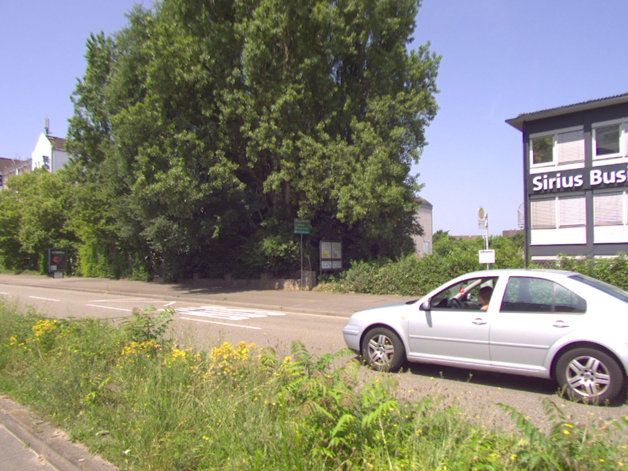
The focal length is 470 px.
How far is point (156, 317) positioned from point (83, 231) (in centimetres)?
2506

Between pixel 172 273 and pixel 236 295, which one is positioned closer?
pixel 236 295

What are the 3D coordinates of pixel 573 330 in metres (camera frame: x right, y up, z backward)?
(2.80, -0.99, -4.98)

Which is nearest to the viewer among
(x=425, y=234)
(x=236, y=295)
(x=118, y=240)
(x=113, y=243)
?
(x=236, y=295)

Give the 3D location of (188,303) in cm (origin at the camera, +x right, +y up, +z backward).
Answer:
(-503, -264, -1877)

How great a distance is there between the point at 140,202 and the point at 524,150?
71.1 feet

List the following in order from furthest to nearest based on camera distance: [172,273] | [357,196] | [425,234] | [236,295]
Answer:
[172,273], [425,234], [236,295], [357,196]

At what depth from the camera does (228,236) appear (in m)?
23.2

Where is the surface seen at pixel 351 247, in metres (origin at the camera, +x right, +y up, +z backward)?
(1.96, -0.61, -24.11)

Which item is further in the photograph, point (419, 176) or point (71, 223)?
point (71, 223)

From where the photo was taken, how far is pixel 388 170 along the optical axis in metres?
20.5

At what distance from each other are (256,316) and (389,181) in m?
10.1

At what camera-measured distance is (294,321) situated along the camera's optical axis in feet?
40.8

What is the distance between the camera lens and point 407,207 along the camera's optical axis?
2108 centimetres

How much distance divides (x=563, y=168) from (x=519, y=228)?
22.9 feet

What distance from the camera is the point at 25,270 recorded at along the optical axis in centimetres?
4977

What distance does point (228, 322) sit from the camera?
39.3ft

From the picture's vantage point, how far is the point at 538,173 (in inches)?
1062

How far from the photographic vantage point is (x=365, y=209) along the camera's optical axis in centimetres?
1884

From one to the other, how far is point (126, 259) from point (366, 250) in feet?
64.0

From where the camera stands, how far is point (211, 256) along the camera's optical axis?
25509 millimetres

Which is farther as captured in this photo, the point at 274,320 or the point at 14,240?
the point at 14,240

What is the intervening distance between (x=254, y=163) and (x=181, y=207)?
4.46 m
